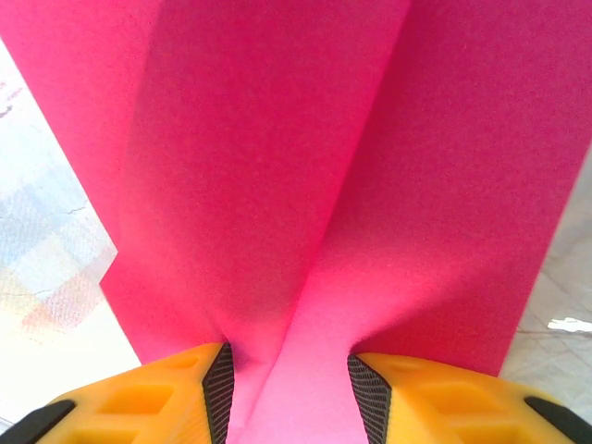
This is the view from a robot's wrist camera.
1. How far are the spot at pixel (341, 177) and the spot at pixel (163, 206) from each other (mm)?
I'd say 39 mm.
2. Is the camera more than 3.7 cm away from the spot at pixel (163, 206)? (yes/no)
yes
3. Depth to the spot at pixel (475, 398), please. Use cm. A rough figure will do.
Depth: 6 cm.
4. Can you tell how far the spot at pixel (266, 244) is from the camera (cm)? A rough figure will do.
The camera is 7 cm from the spot at pixel (266, 244).
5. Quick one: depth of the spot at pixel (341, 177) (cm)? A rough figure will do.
The spot at pixel (341, 177) sits about 6 cm away.
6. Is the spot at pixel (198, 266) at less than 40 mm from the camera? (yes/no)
no
